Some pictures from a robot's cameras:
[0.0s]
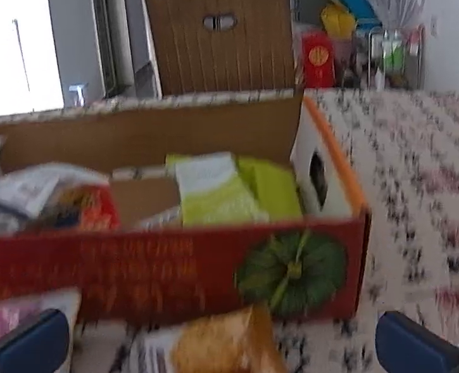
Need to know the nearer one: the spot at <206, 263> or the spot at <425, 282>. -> spot at <206, 263>
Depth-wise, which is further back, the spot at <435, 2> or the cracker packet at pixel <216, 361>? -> spot at <435, 2>
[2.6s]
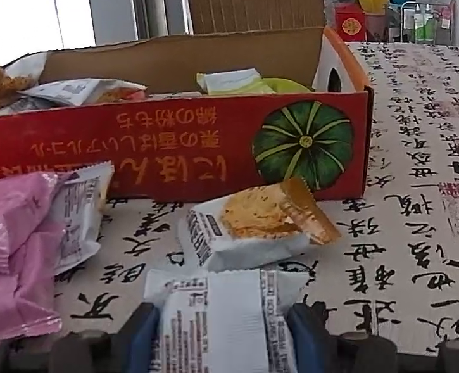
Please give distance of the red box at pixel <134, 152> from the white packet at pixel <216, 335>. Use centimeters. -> 17.4
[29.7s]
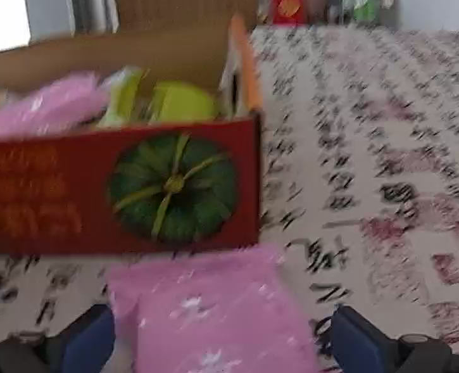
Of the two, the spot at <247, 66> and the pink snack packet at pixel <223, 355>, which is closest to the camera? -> pink snack packet at pixel <223, 355>
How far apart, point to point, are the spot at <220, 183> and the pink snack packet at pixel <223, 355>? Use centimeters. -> 8.7
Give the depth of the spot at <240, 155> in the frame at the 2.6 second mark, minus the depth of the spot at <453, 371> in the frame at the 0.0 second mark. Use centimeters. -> 20.0
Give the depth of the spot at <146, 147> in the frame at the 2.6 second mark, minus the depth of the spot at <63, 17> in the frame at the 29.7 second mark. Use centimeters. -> -285.3
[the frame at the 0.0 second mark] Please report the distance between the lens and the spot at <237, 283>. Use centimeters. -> 24.0
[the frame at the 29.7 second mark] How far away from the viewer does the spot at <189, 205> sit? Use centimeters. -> 21.0
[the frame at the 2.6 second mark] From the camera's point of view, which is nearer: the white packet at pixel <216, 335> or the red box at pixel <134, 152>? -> white packet
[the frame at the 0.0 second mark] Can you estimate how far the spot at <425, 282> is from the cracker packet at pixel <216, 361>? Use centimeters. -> 14.8
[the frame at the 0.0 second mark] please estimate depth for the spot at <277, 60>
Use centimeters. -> 125.2
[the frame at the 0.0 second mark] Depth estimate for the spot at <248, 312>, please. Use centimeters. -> 24.2
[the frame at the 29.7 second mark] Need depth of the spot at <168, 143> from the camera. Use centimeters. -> 19.3
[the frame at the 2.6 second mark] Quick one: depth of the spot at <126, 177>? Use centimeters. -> 28.9
